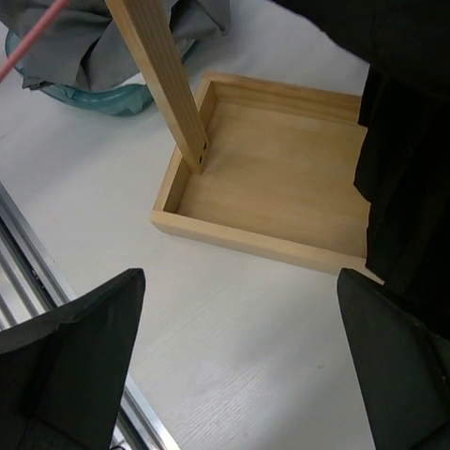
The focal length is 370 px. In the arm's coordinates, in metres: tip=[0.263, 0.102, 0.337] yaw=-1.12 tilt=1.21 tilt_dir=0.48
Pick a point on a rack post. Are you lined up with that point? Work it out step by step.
Rack post: at (161, 75)
Where the gripper would land if lowered straight down: (265, 332)
Offset right in the picture: about -0.084 m
Offset up in the picture: about 0.217 m
Picture right, in the arm's axes = (cos(yaw), sin(yaw)) = (cos(-1.12), sin(-1.12)) = (0.436, -0.900)
Picture up, in the arm's axes = (-sin(yaw), cos(yaw)) = (0.900, 0.436)
Move = offset right * picture right + offset up * picture up = -0.084 * (0.436, -0.900) + 0.217 * (0.900, 0.436) = (0.159, 0.170) m
New position = tip + move = (0.263, 0.102) + (0.159, 0.170) = (0.422, 0.272) m
Length of the move = sqrt(0.159^2 + 0.170^2) = 0.233 m
Lined up (within 0.02 m)? 0.233 >= 0.02, so no
